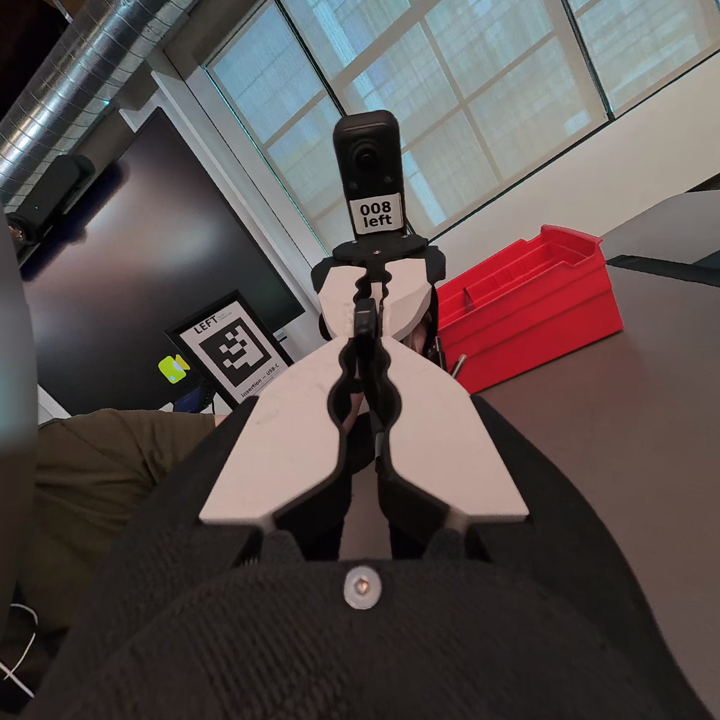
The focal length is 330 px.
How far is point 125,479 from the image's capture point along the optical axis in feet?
1.325

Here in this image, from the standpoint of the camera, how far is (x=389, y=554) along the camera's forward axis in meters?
0.283

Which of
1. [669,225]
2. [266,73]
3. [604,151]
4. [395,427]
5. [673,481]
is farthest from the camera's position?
[266,73]

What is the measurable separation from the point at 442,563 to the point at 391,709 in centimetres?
1.9

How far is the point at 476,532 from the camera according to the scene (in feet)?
0.201

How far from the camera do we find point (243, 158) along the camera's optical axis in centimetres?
268.8

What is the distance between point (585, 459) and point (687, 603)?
0.341 feet

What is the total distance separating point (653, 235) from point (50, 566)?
85.2cm

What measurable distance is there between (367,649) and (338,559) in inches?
12.35

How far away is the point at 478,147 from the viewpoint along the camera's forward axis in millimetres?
2474

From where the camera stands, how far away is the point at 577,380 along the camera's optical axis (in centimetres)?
32.1

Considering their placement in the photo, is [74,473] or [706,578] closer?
[706,578]

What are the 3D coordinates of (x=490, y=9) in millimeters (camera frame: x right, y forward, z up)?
(887, 2186, 2357)

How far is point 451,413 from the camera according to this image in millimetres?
89

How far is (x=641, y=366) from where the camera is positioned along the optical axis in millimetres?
287

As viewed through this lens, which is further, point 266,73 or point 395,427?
point 266,73

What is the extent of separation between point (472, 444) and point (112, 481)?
1.532 ft

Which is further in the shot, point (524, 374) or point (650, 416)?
point (524, 374)

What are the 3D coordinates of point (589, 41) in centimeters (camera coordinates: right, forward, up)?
(154.4, 215.5, 212.9)

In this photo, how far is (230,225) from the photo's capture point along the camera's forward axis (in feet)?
4.687

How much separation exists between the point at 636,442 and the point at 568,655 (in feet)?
0.843

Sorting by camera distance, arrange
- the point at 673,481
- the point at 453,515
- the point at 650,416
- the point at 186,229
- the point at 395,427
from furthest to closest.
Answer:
the point at 186,229, the point at 650,416, the point at 673,481, the point at 395,427, the point at 453,515

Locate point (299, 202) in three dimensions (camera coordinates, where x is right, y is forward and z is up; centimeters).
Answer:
(-51.8, 283.0, 135.0)
